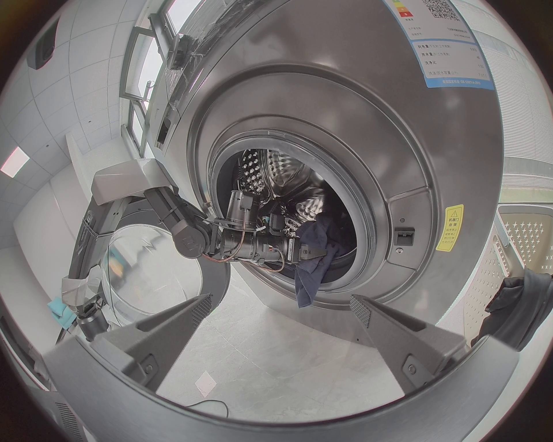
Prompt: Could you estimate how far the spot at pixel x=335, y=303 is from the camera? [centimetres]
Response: 28.6 centimetres

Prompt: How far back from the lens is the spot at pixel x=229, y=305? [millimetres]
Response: 726 millimetres

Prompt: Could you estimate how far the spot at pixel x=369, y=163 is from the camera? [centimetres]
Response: 11.7 centimetres

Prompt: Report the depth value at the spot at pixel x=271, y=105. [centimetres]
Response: 13.2 centimetres

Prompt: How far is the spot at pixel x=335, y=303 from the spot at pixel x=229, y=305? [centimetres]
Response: 64.7 centimetres

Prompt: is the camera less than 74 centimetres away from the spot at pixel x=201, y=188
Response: yes

